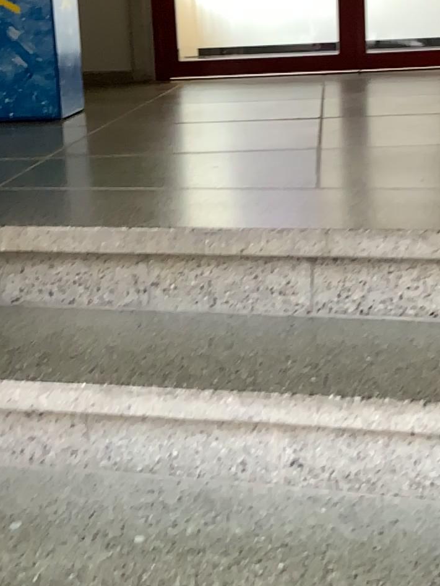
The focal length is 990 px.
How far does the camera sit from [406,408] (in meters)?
1.42

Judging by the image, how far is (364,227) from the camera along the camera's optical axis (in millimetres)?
1697

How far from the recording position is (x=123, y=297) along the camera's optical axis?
1.81 m

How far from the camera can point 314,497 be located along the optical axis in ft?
4.74

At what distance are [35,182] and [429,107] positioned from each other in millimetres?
1455

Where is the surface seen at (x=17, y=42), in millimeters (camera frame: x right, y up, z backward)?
(-717, 878, -3412)

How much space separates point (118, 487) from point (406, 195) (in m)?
0.80

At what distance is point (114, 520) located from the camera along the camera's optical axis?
4.73 feet

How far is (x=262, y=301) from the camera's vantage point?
1740 mm

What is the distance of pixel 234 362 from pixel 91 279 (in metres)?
0.39

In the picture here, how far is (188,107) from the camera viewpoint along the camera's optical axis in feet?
11.7

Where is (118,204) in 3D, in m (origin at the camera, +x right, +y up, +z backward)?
(-0.20, 0.18, -1.96)

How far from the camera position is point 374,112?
314 cm

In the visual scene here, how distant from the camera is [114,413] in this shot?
5.19ft

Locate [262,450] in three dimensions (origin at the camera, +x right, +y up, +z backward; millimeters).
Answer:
(64, -233, -1512)
